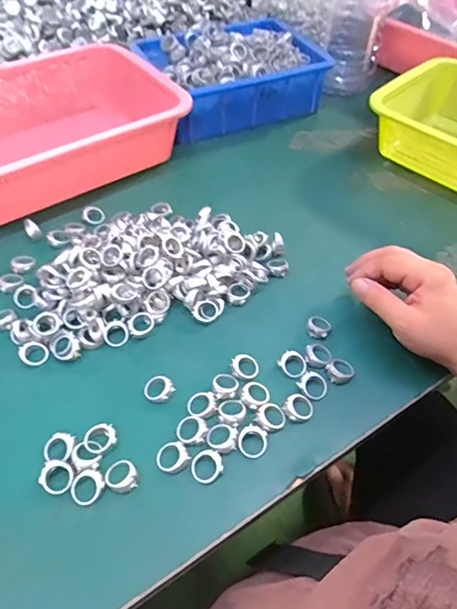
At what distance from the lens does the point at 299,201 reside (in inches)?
21.02

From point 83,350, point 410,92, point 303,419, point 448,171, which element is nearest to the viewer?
point 303,419

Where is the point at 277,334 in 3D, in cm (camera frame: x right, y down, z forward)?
(4.4, 2.7, 41.2)

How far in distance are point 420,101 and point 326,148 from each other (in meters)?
0.16

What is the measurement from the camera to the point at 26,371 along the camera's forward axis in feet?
1.25

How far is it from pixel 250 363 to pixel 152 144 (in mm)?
306

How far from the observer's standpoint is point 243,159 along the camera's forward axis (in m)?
0.58

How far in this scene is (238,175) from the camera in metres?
0.56

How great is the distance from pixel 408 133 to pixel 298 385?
339 millimetres

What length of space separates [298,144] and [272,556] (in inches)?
19.05

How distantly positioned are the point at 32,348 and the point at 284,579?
0.27 m

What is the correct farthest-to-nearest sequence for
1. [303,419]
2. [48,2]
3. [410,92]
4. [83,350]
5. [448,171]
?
[48,2] → [410,92] → [448,171] → [83,350] → [303,419]

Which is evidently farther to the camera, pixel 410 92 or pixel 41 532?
pixel 410 92

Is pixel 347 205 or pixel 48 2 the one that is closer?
pixel 347 205

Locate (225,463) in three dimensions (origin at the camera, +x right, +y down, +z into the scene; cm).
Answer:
(-0.2, 11.6, 33.0)

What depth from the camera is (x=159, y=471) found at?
327 millimetres

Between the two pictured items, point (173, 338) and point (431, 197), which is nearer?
point (173, 338)

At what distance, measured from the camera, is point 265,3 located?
0.69 m

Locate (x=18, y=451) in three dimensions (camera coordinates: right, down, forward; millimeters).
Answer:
(-158, 111, 342)

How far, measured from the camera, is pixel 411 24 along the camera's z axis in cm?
68.3

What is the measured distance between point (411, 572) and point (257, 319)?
25.2cm

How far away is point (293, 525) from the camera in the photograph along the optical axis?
97.3 centimetres

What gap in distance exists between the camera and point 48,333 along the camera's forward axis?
0.39 metres
